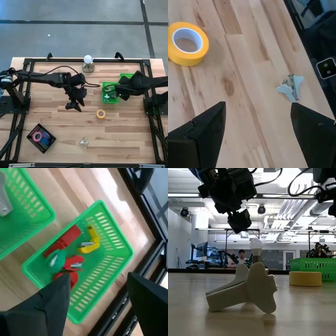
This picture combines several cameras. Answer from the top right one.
Is the pale staple remover at x=290, y=87 beyond where the jaws end up after a 300 mm advance along their pointing direction? (Y/N)
Answer:
N
Determine how far the end effector tips are from the yellow tape roll at x=186, y=43.
Answer:
194 mm
Which way should the end effector shift to line up with the pale staple remover at x=290, y=87, left or right?
Answer:
right
